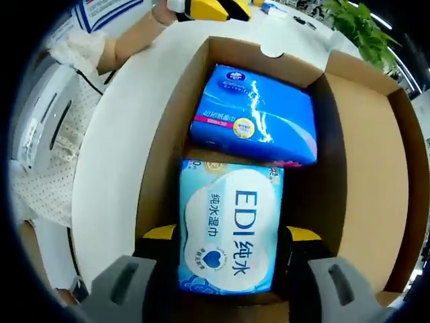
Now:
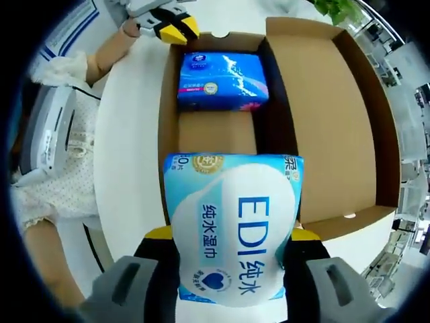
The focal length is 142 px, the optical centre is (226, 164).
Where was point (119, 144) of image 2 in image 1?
[106, 159]
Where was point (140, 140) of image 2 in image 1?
[131, 166]
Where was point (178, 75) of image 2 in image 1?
[200, 91]
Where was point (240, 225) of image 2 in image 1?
moved
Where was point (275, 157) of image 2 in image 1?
moved
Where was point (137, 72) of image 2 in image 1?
[152, 72]
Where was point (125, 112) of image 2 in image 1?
[123, 119]
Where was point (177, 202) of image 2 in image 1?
moved
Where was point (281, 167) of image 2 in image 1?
moved
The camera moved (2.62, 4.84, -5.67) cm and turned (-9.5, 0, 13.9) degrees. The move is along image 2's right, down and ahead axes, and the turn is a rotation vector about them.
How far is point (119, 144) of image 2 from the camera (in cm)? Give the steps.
Same point in image 1: (106, 159)
Lens distortion: too large to triangulate
Estimated depth ≈ 21.1 cm
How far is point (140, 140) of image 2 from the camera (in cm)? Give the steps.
Same point in image 1: (131, 166)
Lens distortion: too large to triangulate
Estimated depth ≈ 21.6 cm
